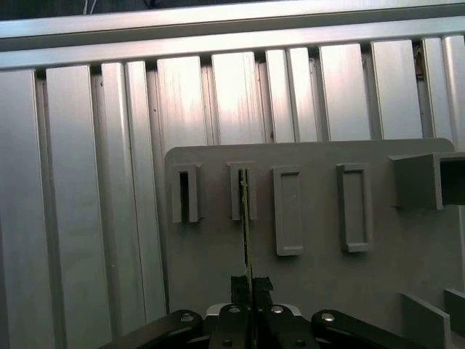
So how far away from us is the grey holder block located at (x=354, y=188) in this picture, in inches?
7.6
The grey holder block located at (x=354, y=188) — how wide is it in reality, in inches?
0.8
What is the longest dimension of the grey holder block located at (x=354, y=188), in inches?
2.3
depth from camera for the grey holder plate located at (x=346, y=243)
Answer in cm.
19.2
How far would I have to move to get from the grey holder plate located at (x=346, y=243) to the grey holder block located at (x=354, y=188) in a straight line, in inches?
1.5
